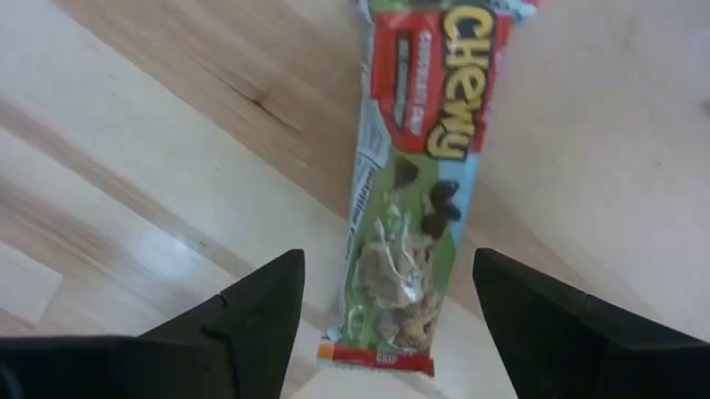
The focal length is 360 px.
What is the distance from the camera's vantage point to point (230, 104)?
0.344 feet

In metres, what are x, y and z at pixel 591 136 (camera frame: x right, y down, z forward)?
(0.068, -0.019, 0.103)

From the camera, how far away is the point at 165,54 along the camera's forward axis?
10.0 centimetres

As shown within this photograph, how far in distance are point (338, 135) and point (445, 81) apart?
0.037 meters

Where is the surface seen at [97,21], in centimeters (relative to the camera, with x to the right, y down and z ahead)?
(-7.0, -4.9, 9.7)

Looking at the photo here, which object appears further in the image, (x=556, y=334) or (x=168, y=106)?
(x=168, y=106)

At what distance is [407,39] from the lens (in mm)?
78

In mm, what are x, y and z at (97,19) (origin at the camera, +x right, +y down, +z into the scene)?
(-70, -50, 97)

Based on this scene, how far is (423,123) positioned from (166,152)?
8.0 cm

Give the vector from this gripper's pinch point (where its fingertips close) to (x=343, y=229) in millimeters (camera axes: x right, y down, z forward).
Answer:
(-15, -9, 12)

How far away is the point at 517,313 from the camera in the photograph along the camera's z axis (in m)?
0.083

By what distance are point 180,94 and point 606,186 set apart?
13.1cm

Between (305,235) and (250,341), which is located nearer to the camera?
(250,341)

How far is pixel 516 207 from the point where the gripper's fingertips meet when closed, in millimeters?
44

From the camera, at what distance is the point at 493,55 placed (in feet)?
0.258

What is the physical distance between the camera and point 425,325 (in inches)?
4.21

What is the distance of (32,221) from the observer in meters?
0.127

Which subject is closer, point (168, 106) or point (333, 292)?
point (168, 106)

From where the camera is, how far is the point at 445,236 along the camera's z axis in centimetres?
9.6

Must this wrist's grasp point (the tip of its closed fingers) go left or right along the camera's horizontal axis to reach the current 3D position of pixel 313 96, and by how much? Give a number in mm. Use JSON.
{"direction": "left", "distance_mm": 23}

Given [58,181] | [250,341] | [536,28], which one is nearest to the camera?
[250,341]

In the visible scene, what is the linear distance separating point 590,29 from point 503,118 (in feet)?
0.096

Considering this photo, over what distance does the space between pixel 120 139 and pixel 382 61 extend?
86mm

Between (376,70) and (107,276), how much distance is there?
0.128 meters

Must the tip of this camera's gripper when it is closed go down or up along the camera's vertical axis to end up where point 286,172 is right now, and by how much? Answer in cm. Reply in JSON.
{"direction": "up", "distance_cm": 2.8}

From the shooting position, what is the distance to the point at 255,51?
9.8 cm

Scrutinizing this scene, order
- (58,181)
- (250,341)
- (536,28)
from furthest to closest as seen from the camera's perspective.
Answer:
(58,181) → (536,28) → (250,341)
